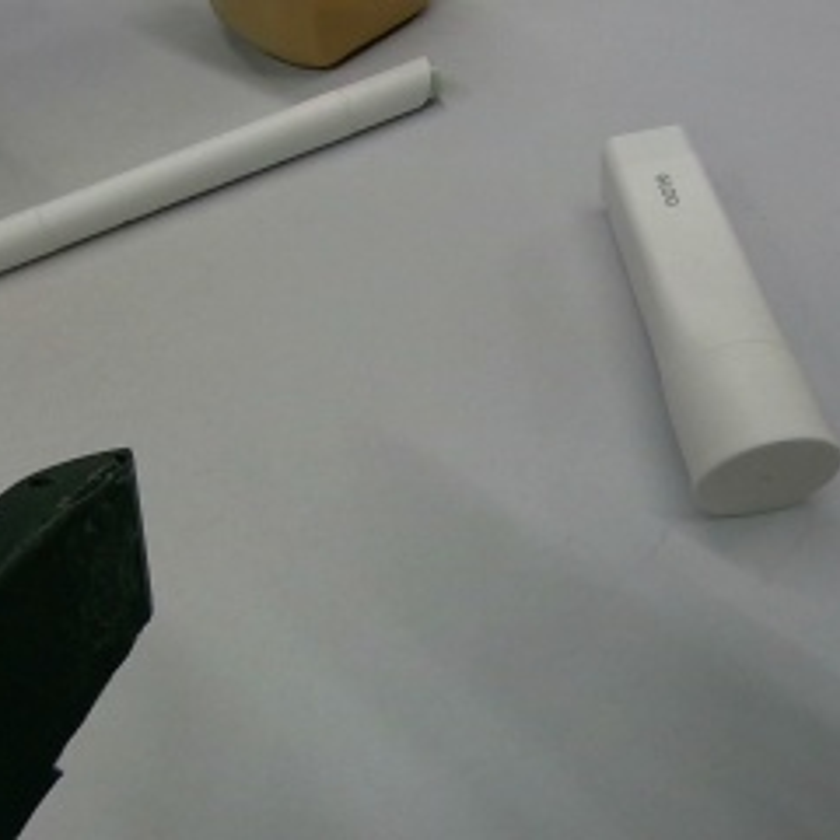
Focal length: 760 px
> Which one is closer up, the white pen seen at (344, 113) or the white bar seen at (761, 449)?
the white bar
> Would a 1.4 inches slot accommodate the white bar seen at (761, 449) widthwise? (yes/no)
yes
